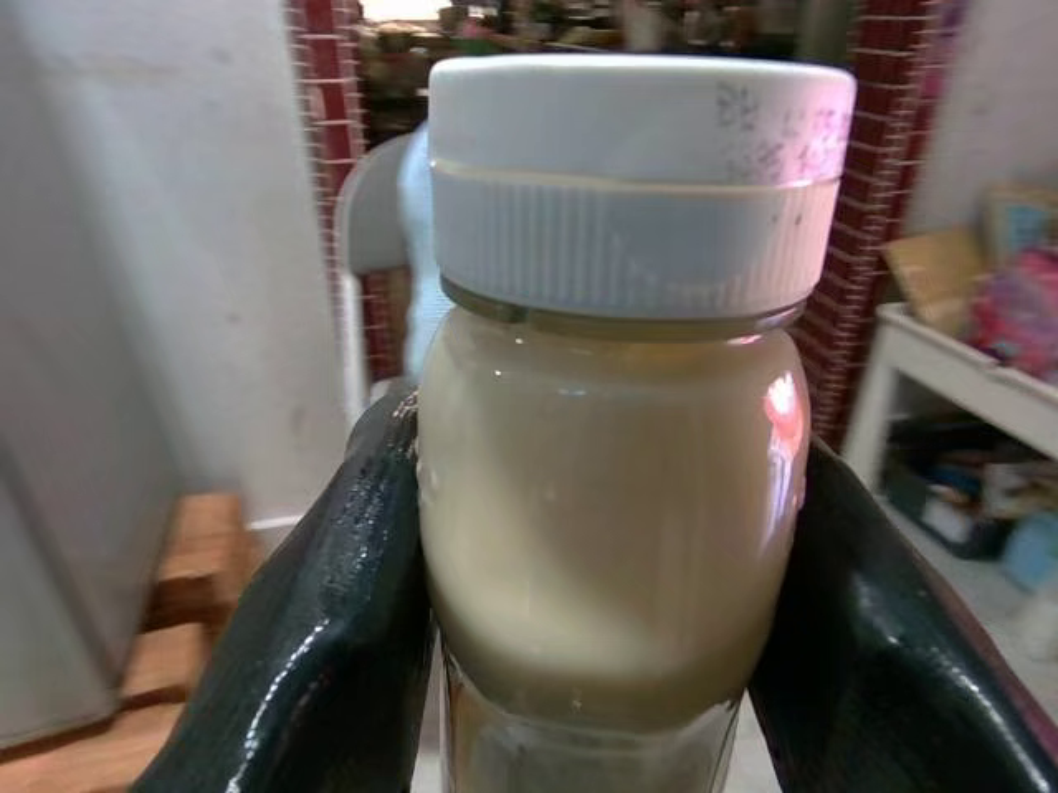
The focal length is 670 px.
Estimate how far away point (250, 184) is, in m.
0.929
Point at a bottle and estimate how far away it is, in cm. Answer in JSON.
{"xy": [574, 636], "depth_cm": 5.9}
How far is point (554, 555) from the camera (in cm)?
5.9
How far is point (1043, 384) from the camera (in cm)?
94.7
